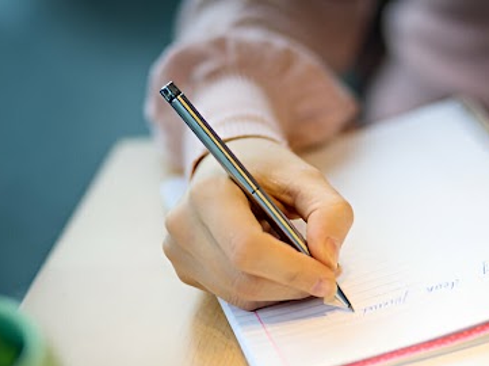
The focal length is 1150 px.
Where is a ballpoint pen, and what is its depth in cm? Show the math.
Location: (239, 172)
Edges: (165, 86), (350, 308)
Span in pixels = √((350 − 165)² + (308 − 86)²) = 289 px
True span ≈ 12.6 cm
Distance = focal length × true span / span in pixels = 1150 × 12.6 / 289 = 50.1 cm
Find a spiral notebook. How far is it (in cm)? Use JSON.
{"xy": [432, 255], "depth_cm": 52.8}
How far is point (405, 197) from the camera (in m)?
0.58
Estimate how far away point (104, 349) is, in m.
0.52
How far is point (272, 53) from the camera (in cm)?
65.3
